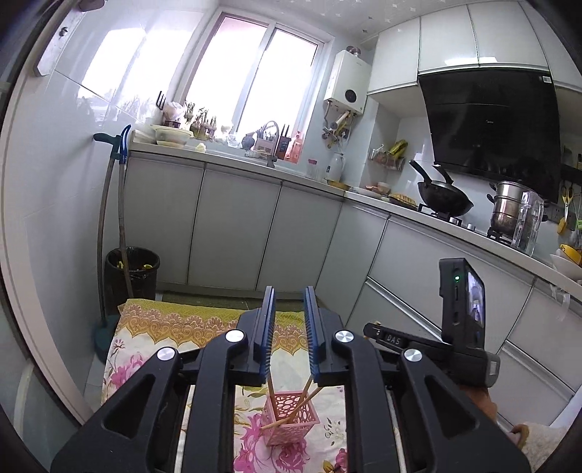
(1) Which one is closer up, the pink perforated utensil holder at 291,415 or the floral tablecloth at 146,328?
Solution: The nearer one is the pink perforated utensil holder.
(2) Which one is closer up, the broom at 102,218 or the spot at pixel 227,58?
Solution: The nearer one is the broom at 102,218.
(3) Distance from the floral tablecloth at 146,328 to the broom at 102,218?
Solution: Somewhere around 36 cm.
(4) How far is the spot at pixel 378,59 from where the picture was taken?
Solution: 126 cm.
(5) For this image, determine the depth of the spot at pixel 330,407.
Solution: Depth: 40 cm.
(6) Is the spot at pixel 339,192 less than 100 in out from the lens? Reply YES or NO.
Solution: YES.
